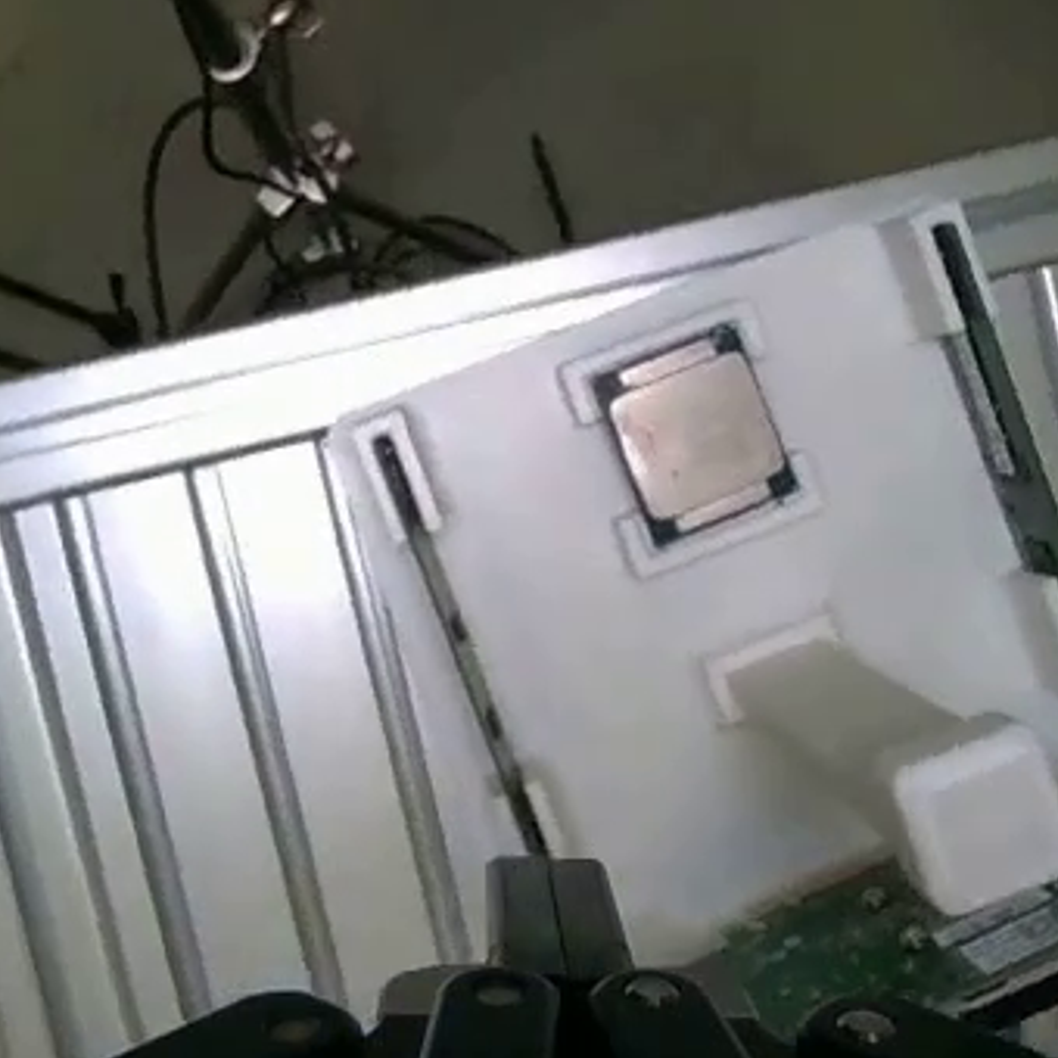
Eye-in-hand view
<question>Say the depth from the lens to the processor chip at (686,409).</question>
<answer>I'd say 0.347 metres.</answer>
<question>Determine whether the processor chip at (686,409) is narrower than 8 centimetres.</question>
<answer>Yes</answer>
